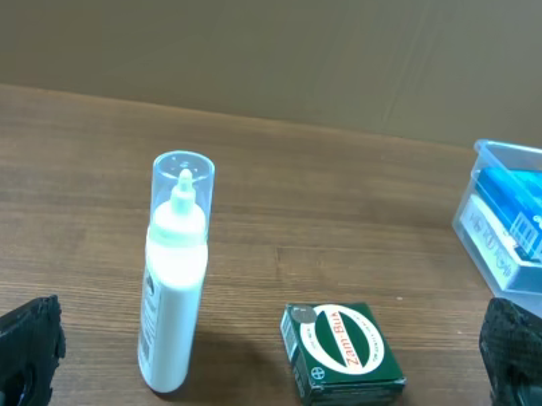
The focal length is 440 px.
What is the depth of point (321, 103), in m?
0.626
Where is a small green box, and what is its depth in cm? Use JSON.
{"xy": [346, 371], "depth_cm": 26.0}
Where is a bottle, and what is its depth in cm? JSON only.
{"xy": [183, 177], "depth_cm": 19.4}
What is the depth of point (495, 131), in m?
0.680
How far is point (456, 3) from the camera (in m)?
0.570
